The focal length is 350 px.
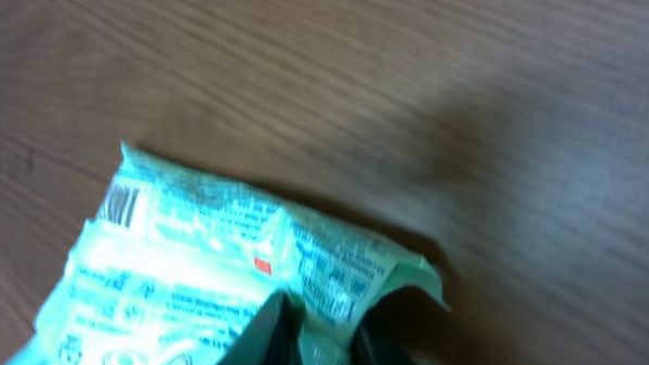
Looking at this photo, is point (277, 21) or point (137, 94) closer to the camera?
point (277, 21)

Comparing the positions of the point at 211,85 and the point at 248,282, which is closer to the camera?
the point at 248,282

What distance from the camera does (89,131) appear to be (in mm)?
148

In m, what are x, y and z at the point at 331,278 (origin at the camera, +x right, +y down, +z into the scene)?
(0.001, 0.021, 0.076)

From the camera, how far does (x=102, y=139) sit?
14.5 cm

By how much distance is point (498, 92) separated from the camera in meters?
0.09

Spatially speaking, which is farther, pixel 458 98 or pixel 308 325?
pixel 458 98

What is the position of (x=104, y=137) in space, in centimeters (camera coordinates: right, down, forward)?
(-9.2, -1.9, 14.4)

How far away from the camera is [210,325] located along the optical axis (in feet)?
0.32

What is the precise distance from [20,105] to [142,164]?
0.10 m

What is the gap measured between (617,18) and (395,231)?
0.07m

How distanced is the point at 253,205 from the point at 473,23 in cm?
7.8

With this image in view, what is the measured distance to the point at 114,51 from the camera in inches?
5.65

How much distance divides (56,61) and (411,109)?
0.526 feet

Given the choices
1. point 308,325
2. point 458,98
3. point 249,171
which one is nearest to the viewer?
point 308,325

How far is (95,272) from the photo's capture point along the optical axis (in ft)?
0.36

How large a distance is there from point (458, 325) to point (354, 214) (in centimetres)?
4.2

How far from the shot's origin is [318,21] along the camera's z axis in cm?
11.2

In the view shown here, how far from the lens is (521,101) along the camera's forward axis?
0.302ft

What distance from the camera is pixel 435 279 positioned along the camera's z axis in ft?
0.31

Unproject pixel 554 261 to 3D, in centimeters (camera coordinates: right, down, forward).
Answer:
(5.8, 2.0, 8.9)

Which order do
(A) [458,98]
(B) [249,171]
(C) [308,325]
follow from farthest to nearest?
(B) [249,171] → (A) [458,98] → (C) [308,325]

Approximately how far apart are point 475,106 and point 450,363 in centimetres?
7.1
